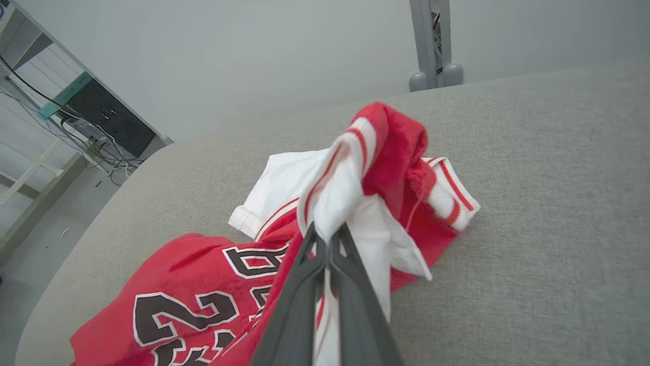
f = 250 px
The spot at (216,176) is less than 24 inches from camera, true? Reply YES or NO. YES.
Need to know the nearer one: the spot at (184,199) or the spot at (58,16). spot at (184,199)
Please give distance of the spot at (600,190) from the spot at (58,16). Use inches. No need to be exact. 45
in the picture how much farther away the spot at (441,96) is than the spot at (600,190)
Use inches. No need to be exact. 6
Could you estimate how far the spot at (269,39) is from the camera? Use inches. No need to be exact. 22
